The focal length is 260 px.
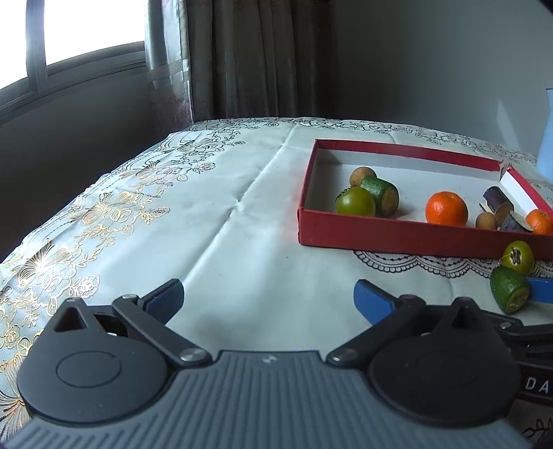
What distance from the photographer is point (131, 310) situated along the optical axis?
3.29 inches

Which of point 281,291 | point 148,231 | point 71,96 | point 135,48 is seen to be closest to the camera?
point 281,291

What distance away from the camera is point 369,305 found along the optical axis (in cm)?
11.5

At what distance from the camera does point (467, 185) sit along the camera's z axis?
10.89 inches

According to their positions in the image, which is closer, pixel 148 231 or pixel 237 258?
pixel 237 258

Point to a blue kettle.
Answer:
[546,138]

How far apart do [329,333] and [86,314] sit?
12.7 centimetres

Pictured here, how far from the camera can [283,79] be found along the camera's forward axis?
2.860 feet

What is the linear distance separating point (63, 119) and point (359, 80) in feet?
4.086

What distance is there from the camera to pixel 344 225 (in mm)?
186

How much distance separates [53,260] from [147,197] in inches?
5.72

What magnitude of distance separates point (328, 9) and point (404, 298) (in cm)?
140.5

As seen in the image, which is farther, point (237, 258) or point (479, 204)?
point (479, 204)

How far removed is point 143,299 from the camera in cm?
9.7

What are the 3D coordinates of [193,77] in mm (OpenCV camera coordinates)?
(-212, -395, 620)

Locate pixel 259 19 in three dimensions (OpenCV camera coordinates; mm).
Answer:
(-32, -680, 683)

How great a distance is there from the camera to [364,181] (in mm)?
236

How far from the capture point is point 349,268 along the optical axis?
0.186 m
